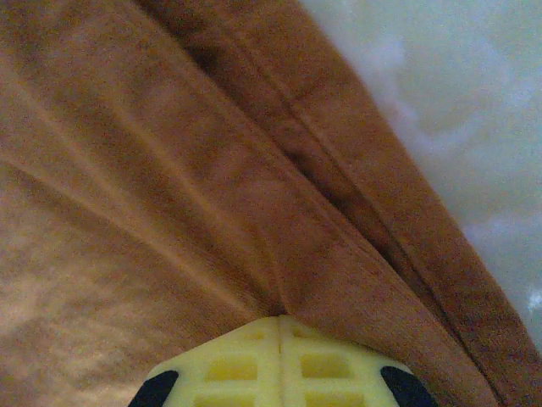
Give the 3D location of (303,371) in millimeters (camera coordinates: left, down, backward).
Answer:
(-6, 35, -69)

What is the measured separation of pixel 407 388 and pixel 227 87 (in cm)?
7.7

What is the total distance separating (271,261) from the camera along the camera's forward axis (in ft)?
0.28

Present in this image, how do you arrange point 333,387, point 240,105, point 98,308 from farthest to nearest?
point 98,308
point 240,105
point 333,387

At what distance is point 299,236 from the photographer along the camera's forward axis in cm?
8.1

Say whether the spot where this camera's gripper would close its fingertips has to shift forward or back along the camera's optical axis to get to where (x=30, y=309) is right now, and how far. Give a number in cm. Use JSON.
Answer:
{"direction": "forward", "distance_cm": 2.3}

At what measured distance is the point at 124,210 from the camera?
9.9 centimetres

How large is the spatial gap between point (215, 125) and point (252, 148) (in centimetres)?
1.2

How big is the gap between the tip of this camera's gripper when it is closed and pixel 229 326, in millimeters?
15

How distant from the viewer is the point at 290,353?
2.73 inches

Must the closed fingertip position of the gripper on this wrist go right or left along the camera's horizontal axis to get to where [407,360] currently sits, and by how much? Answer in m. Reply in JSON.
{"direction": "right", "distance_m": 0.027}

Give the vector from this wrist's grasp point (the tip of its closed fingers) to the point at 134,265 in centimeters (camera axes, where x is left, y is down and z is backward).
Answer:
(4.6, -1.7, -1.1)

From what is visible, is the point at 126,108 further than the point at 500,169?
Yes

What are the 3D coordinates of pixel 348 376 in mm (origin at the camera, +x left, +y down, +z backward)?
(-15, 35, -66)

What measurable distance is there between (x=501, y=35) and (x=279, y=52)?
46 millimetres

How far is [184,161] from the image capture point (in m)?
0.09

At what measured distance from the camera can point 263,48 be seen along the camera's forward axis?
0.08m

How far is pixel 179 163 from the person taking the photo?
0.09m

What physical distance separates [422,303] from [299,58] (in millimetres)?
64

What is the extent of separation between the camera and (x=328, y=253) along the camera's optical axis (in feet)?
0.26

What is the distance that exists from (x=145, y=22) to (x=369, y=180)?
72mm

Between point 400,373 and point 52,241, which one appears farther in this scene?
point 52,241

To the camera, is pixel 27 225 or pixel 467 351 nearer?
pixel 467 351

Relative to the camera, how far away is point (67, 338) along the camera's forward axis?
0.375ft

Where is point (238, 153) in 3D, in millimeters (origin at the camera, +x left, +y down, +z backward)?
(9, -13, -84)

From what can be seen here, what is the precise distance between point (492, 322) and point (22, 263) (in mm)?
145

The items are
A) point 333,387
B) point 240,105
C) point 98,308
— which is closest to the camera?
point 333,387
